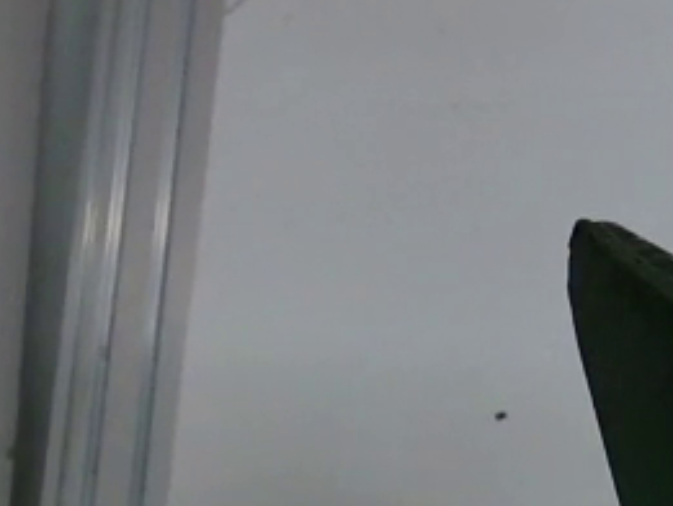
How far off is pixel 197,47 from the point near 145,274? 119 millimetres
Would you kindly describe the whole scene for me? Most of the view is a smooth, pale grey surface that is nearly bare apart from a small dark speck towards the bottom. Shiny, ridged metallic-looking strips run up the left side. A dark, tapered shape, likely part of the gripper, comes in from the right.
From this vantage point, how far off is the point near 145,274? 512 millimetres
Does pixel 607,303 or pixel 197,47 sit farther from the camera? pixel 197,47
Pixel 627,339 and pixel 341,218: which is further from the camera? pixel 341,218
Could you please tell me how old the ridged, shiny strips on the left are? I'm sorry, but their age can't be told from the photo.
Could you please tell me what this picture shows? It shows a plain pale grey surface with shiny metallic strips along the left, a small dark speck, and a dark gripper part at the right edge.
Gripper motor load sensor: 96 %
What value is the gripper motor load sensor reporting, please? It reads 96 %.
